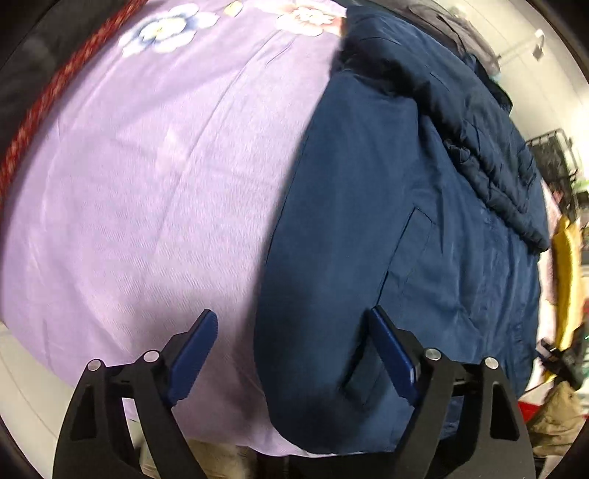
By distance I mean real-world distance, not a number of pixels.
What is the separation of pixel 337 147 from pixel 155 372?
0.170m

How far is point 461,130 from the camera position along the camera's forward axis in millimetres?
189

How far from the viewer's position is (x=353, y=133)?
157mm

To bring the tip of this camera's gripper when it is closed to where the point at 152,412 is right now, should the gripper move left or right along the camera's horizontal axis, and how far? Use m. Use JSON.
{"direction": "left", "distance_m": 0.040}

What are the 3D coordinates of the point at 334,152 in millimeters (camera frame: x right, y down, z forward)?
(29, -67, 152)

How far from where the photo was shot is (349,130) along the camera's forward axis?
15.7 centimetres

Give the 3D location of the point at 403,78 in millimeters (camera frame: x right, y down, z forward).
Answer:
(111, -171, 165)

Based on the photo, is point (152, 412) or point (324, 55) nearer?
point (152, 412)

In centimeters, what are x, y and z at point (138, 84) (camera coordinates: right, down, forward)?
(-15.8, -16.3, 14.4)

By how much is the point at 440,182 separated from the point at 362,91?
115mm

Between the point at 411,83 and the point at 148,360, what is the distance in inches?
11.52

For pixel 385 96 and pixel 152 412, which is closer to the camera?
pixel 152 412

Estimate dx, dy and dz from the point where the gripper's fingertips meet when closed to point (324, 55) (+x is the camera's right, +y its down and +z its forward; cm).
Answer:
(3.8, -26.8, 7.4)

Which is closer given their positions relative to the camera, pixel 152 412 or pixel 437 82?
pixel 152 412

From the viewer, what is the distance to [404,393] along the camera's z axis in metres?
0.067

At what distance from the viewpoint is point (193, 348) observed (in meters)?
0.082

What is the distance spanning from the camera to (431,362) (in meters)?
0.067

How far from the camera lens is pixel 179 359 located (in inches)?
2.77

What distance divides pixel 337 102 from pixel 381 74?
0.258ft

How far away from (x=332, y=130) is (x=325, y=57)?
0.149 meters

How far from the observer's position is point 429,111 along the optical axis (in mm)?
190

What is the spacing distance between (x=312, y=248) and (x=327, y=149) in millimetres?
75

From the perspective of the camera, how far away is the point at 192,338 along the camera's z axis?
8.5cm

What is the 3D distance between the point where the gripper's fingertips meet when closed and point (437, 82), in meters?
0.260
